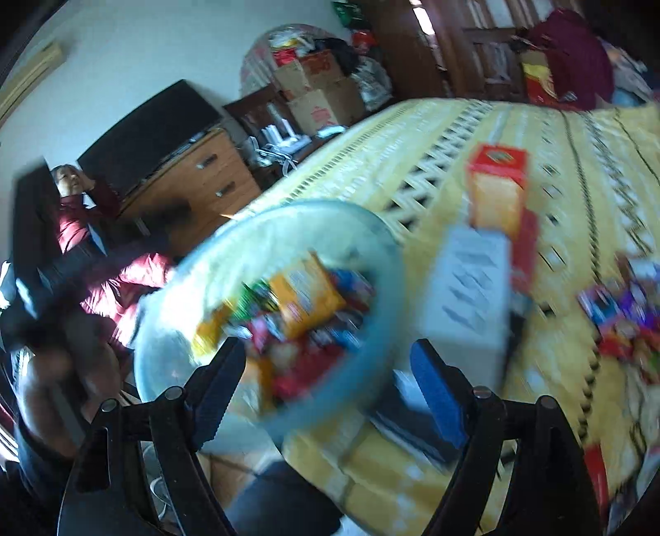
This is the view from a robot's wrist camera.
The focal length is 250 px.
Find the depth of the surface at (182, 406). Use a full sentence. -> Measured from the camera, the surface at (182, 406) is 6.3 cm away.
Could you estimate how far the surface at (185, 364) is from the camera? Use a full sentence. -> The camera sees the surface at (185, 364) at a depth of 28.9 cm.
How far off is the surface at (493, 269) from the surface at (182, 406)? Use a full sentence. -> Between the surface at (182, 406) and the surface at (493, 269), the distance is 20.7 cm.
